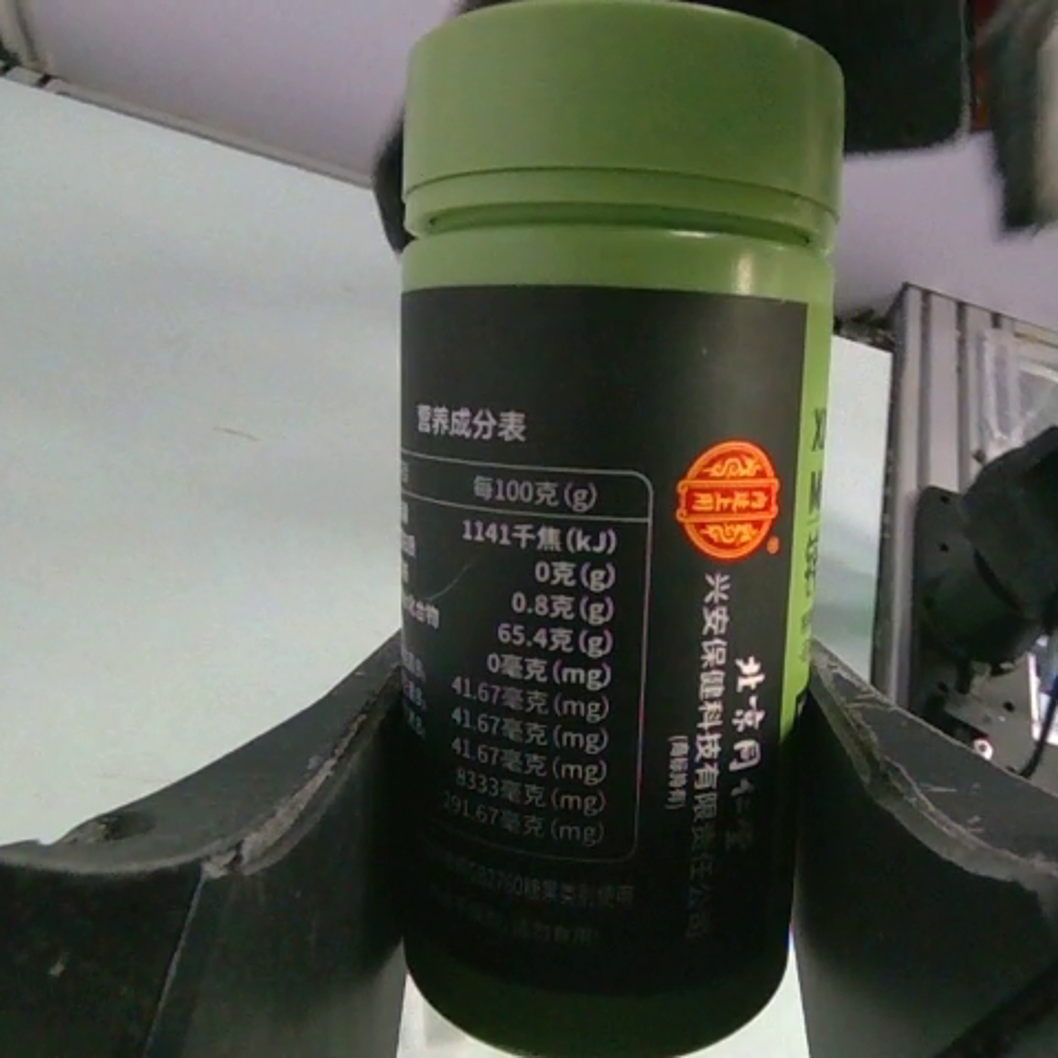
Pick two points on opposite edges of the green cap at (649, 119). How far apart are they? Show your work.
Physical span ≈ 4.5 cm
Edges: (407, 114), (843, 124)
Span in pixels = √((843 - 407)² + (124 - 114)²) = 436 px
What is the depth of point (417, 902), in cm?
11.0
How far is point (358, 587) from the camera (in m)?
0.505
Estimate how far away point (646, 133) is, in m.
0.086
